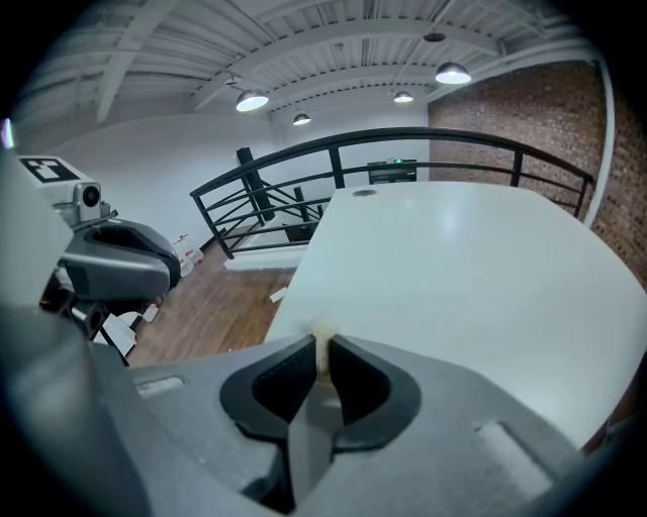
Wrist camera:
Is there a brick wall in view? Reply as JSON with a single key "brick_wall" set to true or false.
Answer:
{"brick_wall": true}
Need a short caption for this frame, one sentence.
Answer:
A wrist camera view of a gripper in front of a bare white table in a loft-style room.
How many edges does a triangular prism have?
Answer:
9 edges
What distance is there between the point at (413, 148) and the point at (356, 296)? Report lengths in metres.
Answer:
6.69 m.
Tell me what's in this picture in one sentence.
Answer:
A gripper with black fingertips points toward an empty white table, with a curved black railing, a brick wall, hanging lamps and another robotic-looking gripper device around it.
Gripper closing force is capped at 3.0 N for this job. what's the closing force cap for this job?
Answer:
3.0 N
